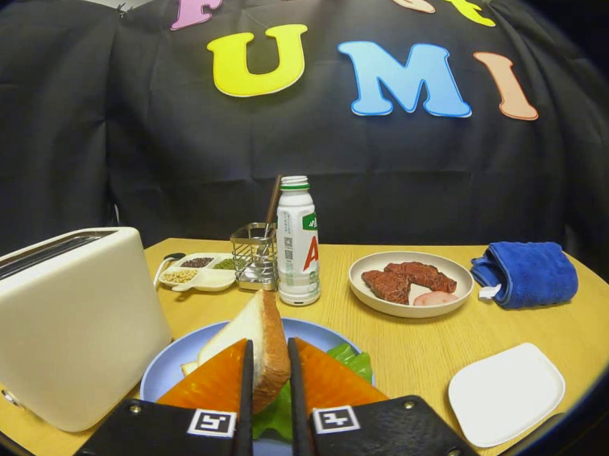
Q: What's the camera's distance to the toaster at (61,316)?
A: I'd estimate 4.5 inches.
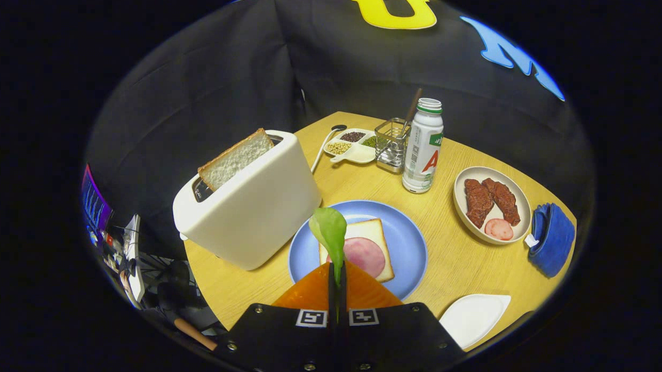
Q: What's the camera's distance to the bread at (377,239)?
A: I'd estimate 9.6 inches.
